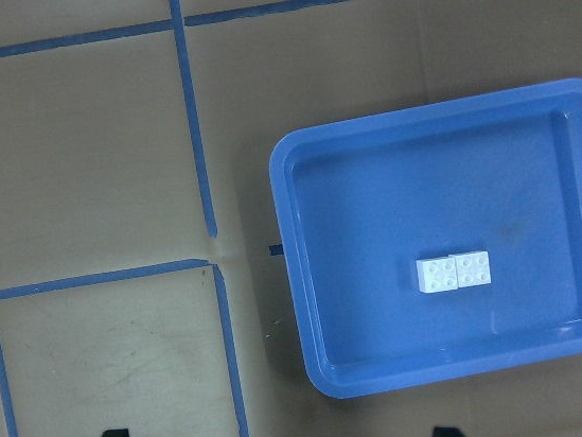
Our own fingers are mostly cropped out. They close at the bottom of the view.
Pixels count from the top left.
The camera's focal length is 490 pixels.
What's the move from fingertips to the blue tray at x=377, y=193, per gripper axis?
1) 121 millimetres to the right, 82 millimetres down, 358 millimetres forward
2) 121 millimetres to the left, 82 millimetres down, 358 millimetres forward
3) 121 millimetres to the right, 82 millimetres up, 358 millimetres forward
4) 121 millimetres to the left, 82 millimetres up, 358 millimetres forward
3)
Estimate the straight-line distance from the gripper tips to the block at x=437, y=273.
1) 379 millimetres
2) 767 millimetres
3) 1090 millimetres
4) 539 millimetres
1)
